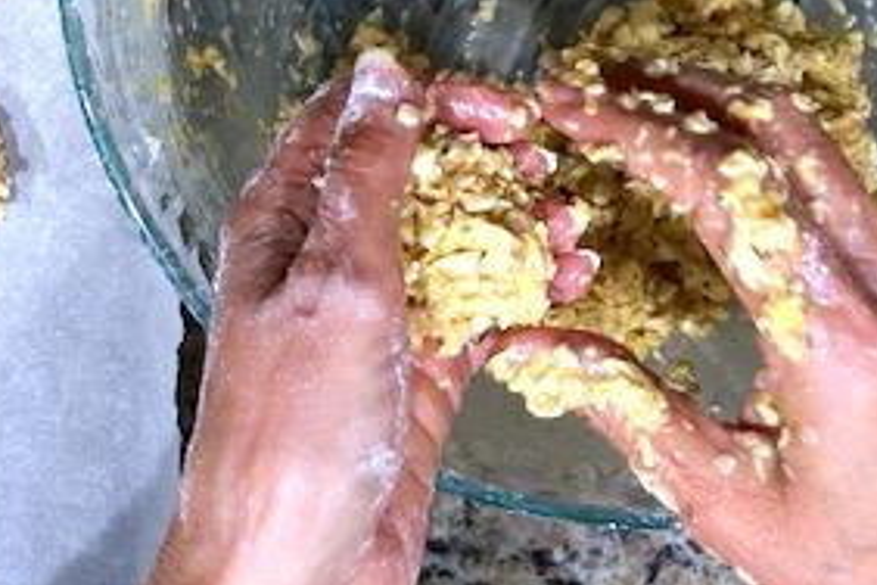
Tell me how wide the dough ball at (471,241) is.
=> About 5.4cm.
